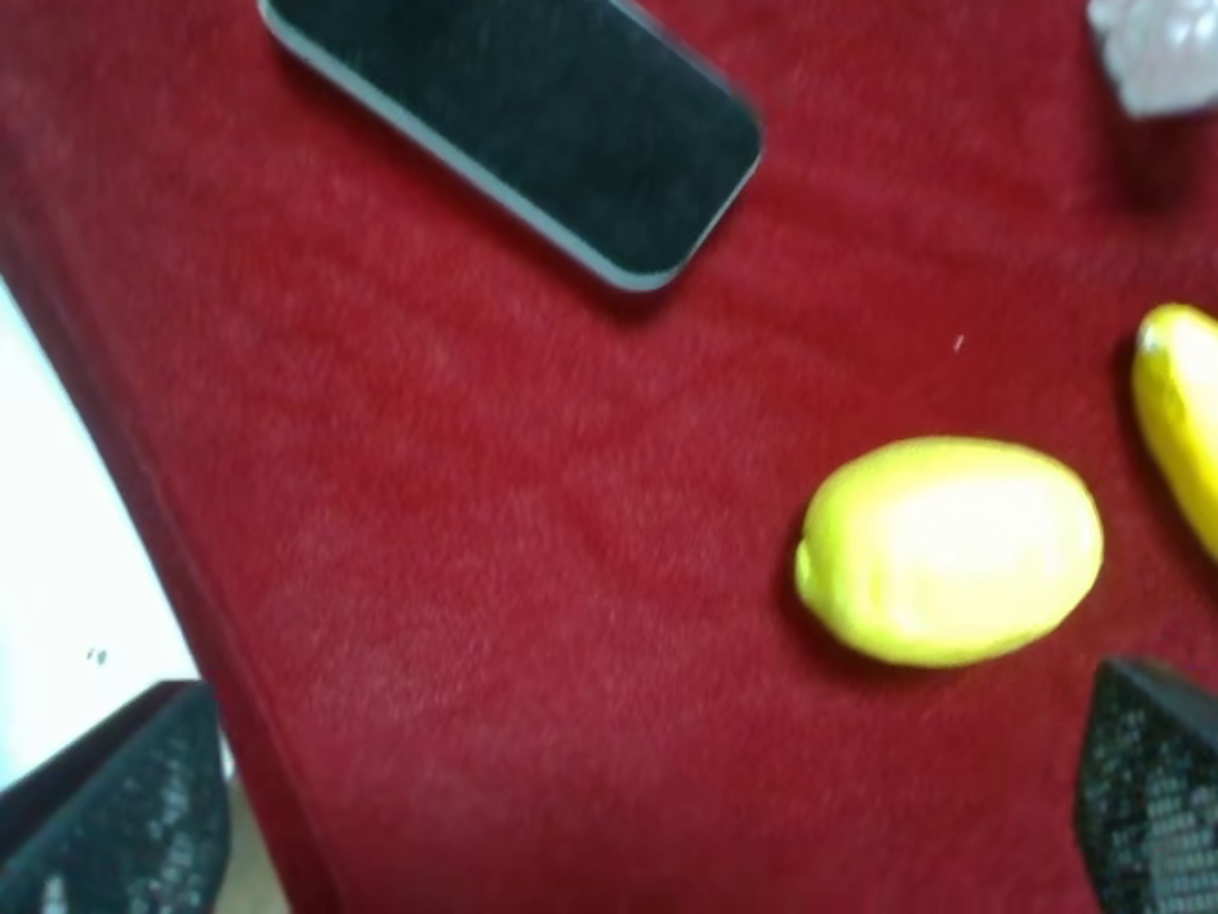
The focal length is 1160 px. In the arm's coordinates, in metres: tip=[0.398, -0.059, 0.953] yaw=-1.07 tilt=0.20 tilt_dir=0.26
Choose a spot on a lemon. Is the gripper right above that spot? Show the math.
Lemon: pixel (950, 549)
Going straight down, the gripper lands at: (558, 411)
Offset right in the picture ≈ 0.098 m
Offset up in the picture ≈ -0.026 m
Picture right, in the arm's axes = (cos(yaw), sin(yaw)) = (cos(-1.07), sin(-1.07)) = (0.480, -0.877)
Picture up, in the arm's axes = (-sin(yaw), cos(yaw)) = (0.877, 0.480)
Move = offset right * picture right + offset up * picture up = 0.098 * (0.480, -0.877) + (-0.026) * (0.877, 0.480) = (0.024, -0.098) m
Goal = tip + move = (0.398, -0.059) + (0.024, -0.098) = (0.422, -0.157) m
Length of the move = sqrt(0.024^2 + (-0.098)^2) = 0.101 m
Lined up (within 0.02 m)? 0.101 >= 0.02, so no
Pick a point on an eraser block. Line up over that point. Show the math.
Eraser block: pixel (516, 119)
Going straight down, the gripper lands at: (558, 411)
Offset right in the picture ≈ -0.013 m
Offset up in the picture ≈ 0.079 m
Picture right, in the arm's axes = (cos(yaw), sin(yaw)) = (cos(-1.07), sin(-1.07)) = (0.480, -0.877)
Picture up, in the arm's axes = (-sin(yaw), cos(yaw)) = (0.877, 0.480)
Move = offset right * picture right + offset up * picture up = -0.013 * (0.480, -0.877) + 0.079 * (0.877, 0.480) = (0.063, 0.049) m
Goal = tip + move = (0.398, -0.059) + (0.063, 0.049) = (0.461, -0.010) m
Length of the move = sqrt(0.063^2 + 0.049^2) = 0.080 m
Lined up to begin with (within 0.02 m)? 0.080 >= 0.02, so no
